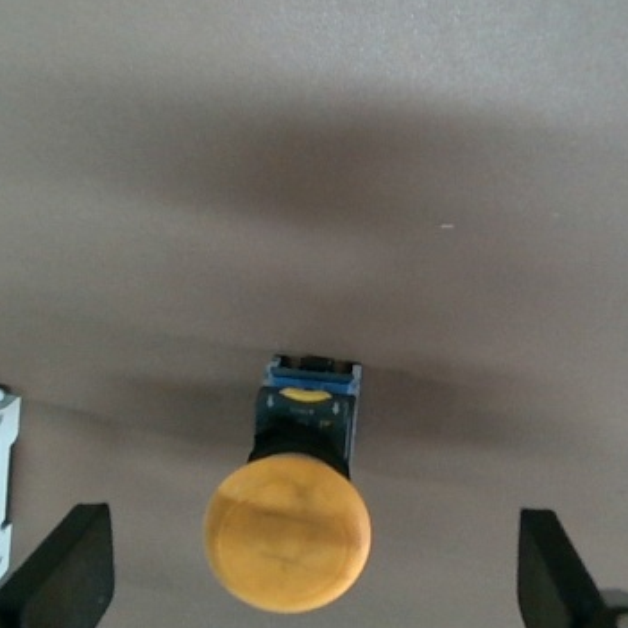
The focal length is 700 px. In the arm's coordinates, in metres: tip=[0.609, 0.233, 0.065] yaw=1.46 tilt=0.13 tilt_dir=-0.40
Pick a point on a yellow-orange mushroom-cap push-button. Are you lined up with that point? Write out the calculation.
Yellow-orange mushroom-cap push-button: at (285, 521)
Going straight down, the gripper lands at: (322, 526)
Error right in the image ≈ -0.008 m
Error up in the image ≈ 0.006 m
Image right, in the arm's axes = (cos(yaw), sin(yaw)) = (cos(1.46), sin(1.46)) = (0.111, 0.994)
Image up, in the arm's axes = (-sin(yaw), cos(yaw)) = (-0.994, 0.111)
Move = error right · image right + error up · image up = -0.008 · (0.111, 0.994) + 0.006 · (-0.994, 0.111) = (-0.007, -0.007) m
New position = tip + move = (0.609, 0.233) + (-0.007, -0.007) = (0.602, 0.226) m
Distance to move = √((-0.007)² + (-0.007)²) = 0.010 m
Lined up (within 0.02 m)? 0.010 < 0.02, so yes
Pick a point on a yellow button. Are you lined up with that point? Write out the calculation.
Yellow button: at (301, 396)
Going straight down, the gripper lands at: (322, 526)
Error right in the image ≈ -0.009 m
Error up in the image ≈ 0.018 m
Image right, in the arm's axes = (cos(yaw), sin(yaw)) = (cos(1.46), sin(1.46)) = (0.111, 0.994)
Image up, in the arm's axes = (-sin(yaw), cos(yaw)) = (-0.994, 0.111)
Move = error right · image right + error up · image up = -0.009 · (0.111, 0.994) + 0.018 · (-0.994, 0.111) = (-0.019, -0.007) m
New position = tip + move = (0.609, 0.233) + (-0.019, -0.007) = (0.590, 0.226) m
Distance to move = √((-0.019)² + (-0.007)²) = 0.02025 m
Lined up (within 0.02 m)? 0.02025 ≥ 0.02, so no
